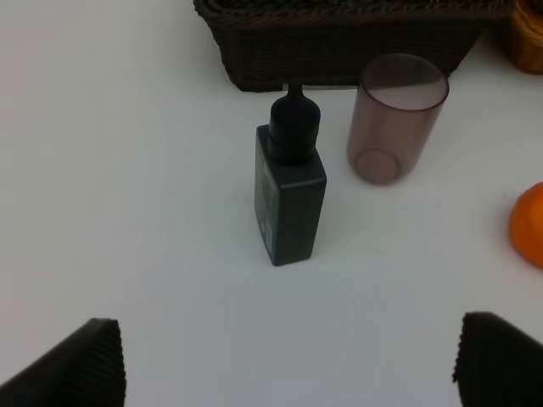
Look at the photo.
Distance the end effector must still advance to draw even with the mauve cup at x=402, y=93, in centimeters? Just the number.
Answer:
31.4
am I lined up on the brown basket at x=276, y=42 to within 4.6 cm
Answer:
yes
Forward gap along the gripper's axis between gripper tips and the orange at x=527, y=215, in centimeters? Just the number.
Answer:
26.5
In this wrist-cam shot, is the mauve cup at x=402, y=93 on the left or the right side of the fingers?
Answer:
right
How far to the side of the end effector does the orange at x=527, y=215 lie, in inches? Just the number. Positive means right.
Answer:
7.6
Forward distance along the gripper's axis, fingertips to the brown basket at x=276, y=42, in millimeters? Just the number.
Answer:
384
